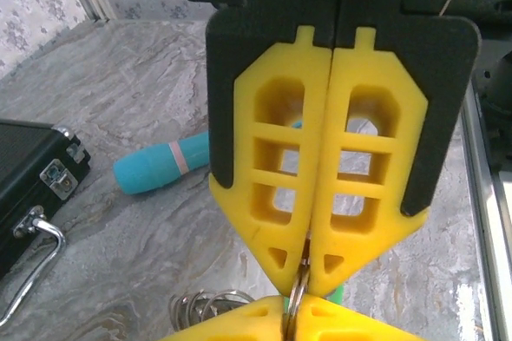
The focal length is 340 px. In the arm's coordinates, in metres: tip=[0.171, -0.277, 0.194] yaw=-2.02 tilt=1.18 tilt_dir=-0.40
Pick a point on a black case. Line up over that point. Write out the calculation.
Black case: pixel (43, 159)
Where the gripper would land: (286, 314)
Gap right in the image ≈ -0.258 m
Gap up in the image ≈ 0.209 m
Image right, in the arm's axes = (cos(yaw), sin(yaw)) = (cos(-2.02), sin(-2.02)) = (-0.434, -0.901)
Image up, in the arm's axes = (-sin(yaw), cos(yaw)) = (0.901, -0.434)
Move = gap right * image right + gap up * image up = -0.258 * (-0.434, -0.901) + 0.209 * (0.901, -0.434) = (0.300, 0.142) m
New position = tip + move = (0.171, -0.277) + (0.300, 0.142) = (0.471, -0.135) m
Length of the move = sqrt(0.300^2 + 0.142^2) = 0.332 m
Lined up before the move (within 0.02 m)? 0.332 >= 0.02, so no
